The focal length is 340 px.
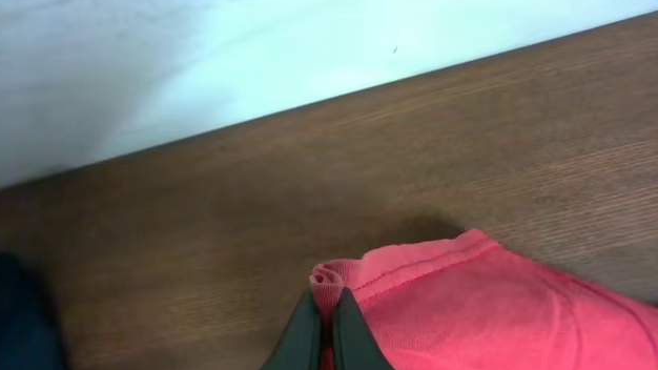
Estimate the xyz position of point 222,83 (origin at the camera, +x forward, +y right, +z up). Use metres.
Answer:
(0.217, -0.068, 0.064)

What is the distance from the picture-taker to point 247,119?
0.261 m

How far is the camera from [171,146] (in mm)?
267

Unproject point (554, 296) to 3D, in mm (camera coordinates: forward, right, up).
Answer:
(182, 122, -60)

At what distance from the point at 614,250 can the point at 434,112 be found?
137 mm

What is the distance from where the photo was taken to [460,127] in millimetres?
235

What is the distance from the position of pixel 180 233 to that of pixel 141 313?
59 millimetres

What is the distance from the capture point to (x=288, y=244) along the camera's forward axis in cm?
23.1

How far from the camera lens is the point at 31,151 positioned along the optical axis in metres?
0.242

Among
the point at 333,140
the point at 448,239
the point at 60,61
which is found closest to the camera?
the point at 60,61

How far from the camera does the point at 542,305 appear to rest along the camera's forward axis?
0.179 metres

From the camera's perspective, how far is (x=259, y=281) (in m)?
0.228

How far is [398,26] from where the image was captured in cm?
20.1

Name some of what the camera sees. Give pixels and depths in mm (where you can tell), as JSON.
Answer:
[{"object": "cloth", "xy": [332, 278]}, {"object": "pale wall", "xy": [256, 47], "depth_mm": 194}]

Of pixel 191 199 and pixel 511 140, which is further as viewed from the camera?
pixel 191 199

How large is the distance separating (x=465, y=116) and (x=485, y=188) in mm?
53

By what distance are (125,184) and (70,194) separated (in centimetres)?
4.8

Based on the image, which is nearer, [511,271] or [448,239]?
[511,271]
